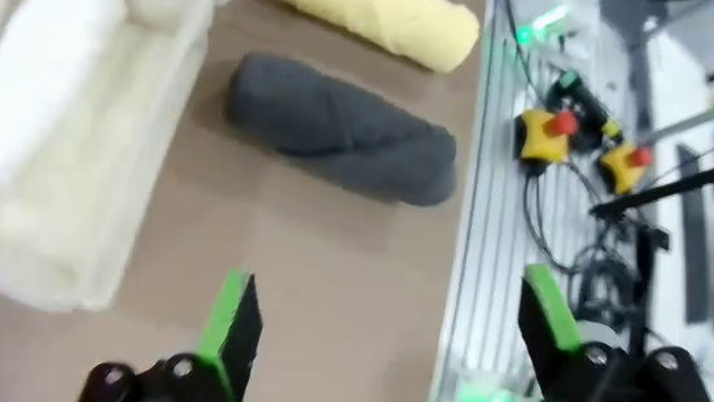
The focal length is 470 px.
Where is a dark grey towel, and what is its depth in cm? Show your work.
Location: (359, 141)
Edges: (231, 80), (454, 185)
Span in the image = sqrt((454 - 231)**2 + (185 - 80)**2) = 246 px
Real span ~ 21.8 cm
Distance = focal length * real span / span in the image = 470 * 21.8 / 246 = 41.7 cm
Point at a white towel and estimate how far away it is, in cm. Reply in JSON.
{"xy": [60, 31], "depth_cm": 30.0}
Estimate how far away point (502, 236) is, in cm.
73.0
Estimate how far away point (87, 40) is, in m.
0.318
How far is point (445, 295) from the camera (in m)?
0.484
